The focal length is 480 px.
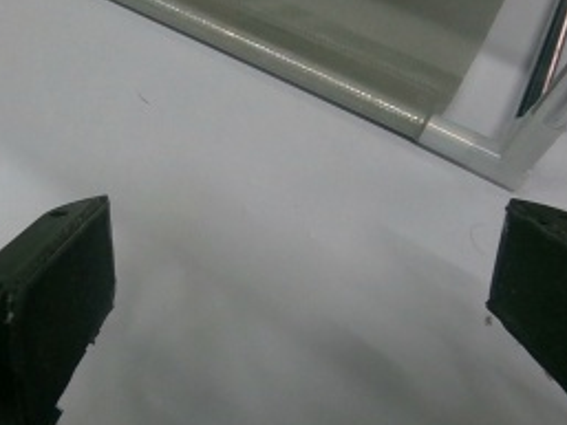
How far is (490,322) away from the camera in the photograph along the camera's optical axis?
0.436 feet

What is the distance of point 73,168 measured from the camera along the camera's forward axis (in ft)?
0.458

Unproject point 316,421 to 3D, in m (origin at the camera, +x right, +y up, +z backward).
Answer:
(0.007, -0.047, -0.109)

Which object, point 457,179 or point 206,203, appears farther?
point 457,179

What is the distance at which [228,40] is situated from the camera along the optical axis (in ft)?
0.598

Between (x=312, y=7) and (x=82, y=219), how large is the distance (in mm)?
167

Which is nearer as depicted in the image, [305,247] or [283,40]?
[305,247]

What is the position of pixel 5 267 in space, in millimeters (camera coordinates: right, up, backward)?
(-39, -8, -66)

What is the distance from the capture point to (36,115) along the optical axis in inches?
5.88

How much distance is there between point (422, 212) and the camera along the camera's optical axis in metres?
0.152

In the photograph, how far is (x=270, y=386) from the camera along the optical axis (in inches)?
4.42

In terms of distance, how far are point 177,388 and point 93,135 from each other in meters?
0.084

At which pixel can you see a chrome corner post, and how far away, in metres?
[554,36], 0.220 metres

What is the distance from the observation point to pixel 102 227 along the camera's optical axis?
0.089 metres

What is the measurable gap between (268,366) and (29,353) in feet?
0.204

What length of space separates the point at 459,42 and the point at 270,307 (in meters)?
0.157

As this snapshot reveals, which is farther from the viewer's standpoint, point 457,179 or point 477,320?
point 457,179

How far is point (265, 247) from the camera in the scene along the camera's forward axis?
13.5cm
